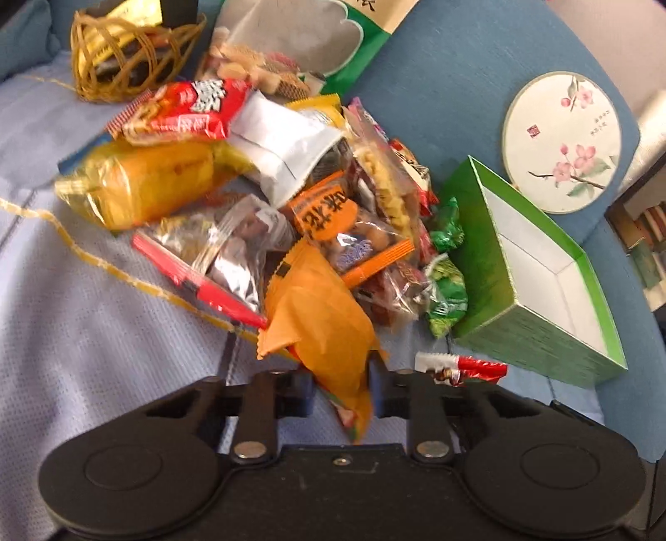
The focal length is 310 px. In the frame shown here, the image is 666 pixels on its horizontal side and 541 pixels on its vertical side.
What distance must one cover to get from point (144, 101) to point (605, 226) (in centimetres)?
64.5

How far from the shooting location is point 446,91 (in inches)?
11.10

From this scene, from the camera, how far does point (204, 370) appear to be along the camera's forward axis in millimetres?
131

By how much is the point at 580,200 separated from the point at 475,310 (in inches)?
11.85

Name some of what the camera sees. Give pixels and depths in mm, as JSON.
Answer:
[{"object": "orange packet", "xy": [321, 325], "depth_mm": 120}, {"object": "red packet", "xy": [462, 368], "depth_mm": 180}]

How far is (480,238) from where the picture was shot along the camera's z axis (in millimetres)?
245

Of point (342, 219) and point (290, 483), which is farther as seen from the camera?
point (342, 219)

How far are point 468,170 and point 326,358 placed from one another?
0.278 metres

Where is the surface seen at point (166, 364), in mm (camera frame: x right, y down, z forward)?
(-81, 36, 123)

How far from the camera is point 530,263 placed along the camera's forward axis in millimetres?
401

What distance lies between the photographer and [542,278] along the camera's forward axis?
401 mm

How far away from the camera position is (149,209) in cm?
12.0

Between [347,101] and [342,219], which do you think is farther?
[347,101]

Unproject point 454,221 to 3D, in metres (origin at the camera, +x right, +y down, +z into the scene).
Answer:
(0.099, -0.057, 0.259)

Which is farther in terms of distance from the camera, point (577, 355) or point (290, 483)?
point (577, 355)

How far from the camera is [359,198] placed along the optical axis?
18.0 centimetres

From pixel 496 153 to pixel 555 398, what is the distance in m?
0.297

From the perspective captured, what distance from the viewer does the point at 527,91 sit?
258 mm
